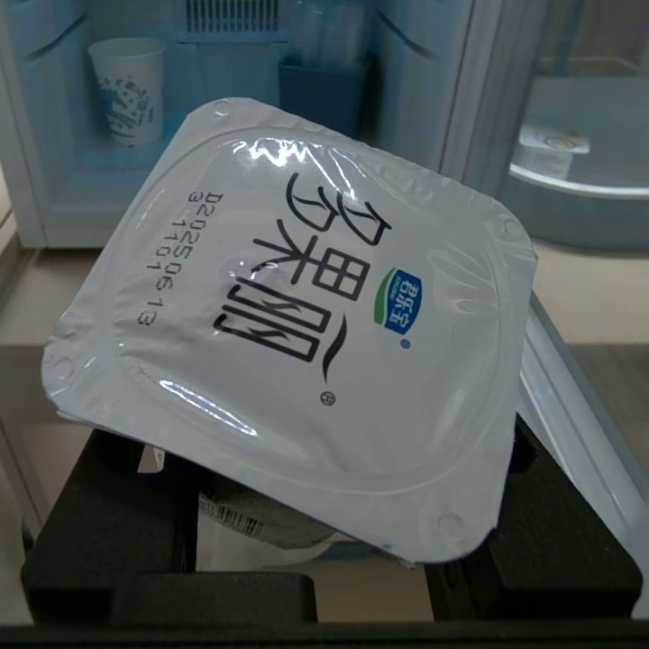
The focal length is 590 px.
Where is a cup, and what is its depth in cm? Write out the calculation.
Location: (124, 57)
Opposite edges: (127, 38), (127, 144)
Size in the image = 144 - 38 = 106 px
Actual size: about 10.0 cm
Distance = focal length * actual size / size in the image = 590 * 10.0 / 106 = 55.7 cm
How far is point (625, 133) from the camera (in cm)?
75.9
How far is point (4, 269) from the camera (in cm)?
49.7
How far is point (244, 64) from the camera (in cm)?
63.0
